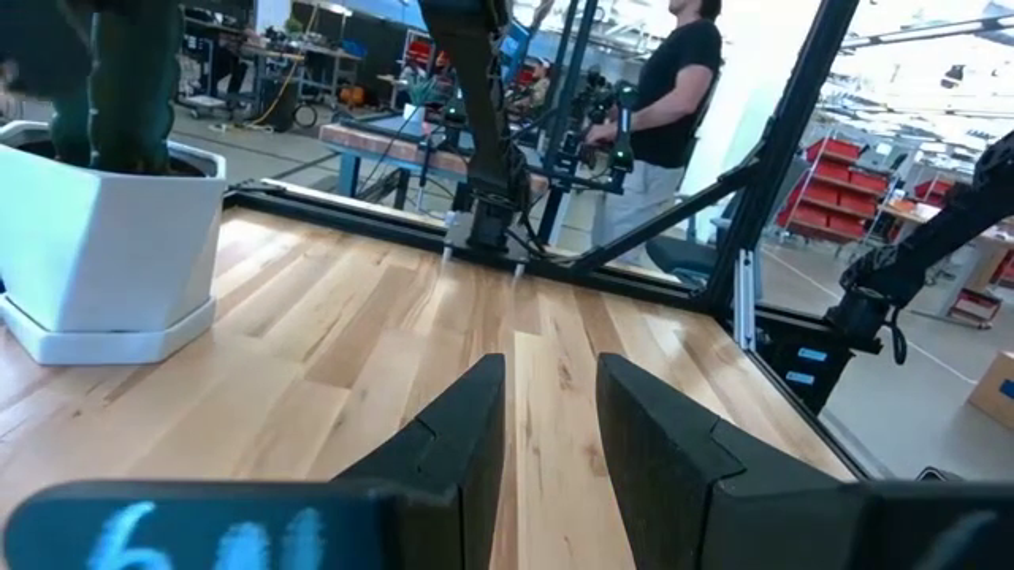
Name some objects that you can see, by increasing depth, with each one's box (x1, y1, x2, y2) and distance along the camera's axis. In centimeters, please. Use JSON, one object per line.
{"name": "white plant pot", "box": [0, 122, 227, 364], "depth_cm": 32.6}
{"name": "wooden workbench", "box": [0, 209, 849, 570], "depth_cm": 45.3}
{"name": "wooden workbench", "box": [318, 124, 548, 193], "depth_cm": 175.7}
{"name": "red storage bin", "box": [951, 290, 1003, 325], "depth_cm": 442.6}
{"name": "red storage bin", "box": [824, 139, 860, 160], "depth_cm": 444.3}
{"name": "red storage bin", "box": [851, 171, 889, 192], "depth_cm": 446.6}
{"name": "red storage bin", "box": [840, 192, 876, 217], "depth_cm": 449.0}
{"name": "red storage bin", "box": [816, 158, 849, 182], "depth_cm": 453.1}
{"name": "red storage bin", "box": [829, 215, 865, 239], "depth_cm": 457.2}
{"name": "red storage bin", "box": [805, 180, 840, 206], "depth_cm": 458.6}
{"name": "red storage bin", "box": [792, 203, 829, 226], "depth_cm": 466.6}
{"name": "black trash can", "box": [258, 79, 298, 133], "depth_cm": 472.5}

